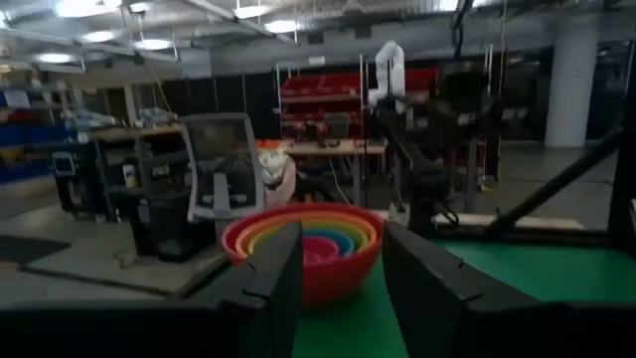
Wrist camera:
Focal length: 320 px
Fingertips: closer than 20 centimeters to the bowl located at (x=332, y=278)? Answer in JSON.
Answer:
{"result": false}
